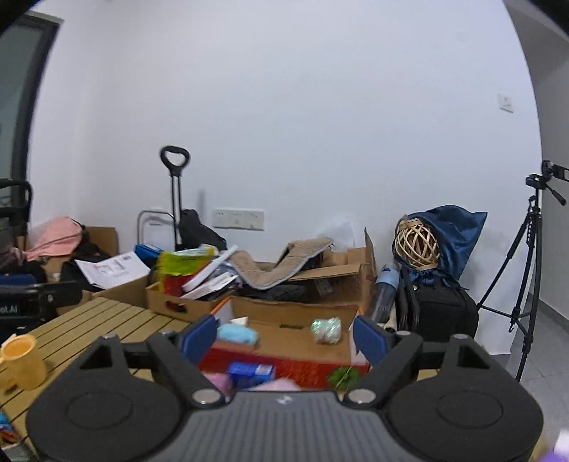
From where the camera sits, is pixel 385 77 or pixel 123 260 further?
pixel 123 260

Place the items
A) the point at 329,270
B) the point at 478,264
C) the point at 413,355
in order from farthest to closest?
the point at 478,264, the point at 329,270, the point at 413,355

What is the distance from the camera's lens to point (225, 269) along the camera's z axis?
2.514 ft

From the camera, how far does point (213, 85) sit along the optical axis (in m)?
1.07

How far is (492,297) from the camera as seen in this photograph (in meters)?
0.96

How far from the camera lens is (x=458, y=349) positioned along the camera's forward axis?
0.07 m

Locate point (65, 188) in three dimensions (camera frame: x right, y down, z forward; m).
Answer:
(-1.596, -0.496, 1.378)

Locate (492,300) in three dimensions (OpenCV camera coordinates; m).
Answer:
(0.980, 0.206, 0.963)

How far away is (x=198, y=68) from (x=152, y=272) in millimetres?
1060

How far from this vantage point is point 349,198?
1055 millimetres

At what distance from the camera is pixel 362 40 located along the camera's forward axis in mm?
868

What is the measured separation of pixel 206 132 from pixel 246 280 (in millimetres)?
841

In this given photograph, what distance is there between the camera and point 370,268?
0.78 meters

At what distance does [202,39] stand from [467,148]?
1.43 meters

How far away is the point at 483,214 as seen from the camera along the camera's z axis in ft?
2.46

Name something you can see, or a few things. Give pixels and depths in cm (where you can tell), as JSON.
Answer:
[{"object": "open cardboard box", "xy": [295, 338], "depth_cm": 58.3}, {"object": "yellow mug", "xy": [22, 363]}, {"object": "blue packet", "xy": [251, 372], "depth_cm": 39.0}, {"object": "blue plush toy", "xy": [237, 334], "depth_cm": 51.7}]

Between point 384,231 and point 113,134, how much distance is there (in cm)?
162.1

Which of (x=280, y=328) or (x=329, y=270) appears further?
(x=329, y=270)
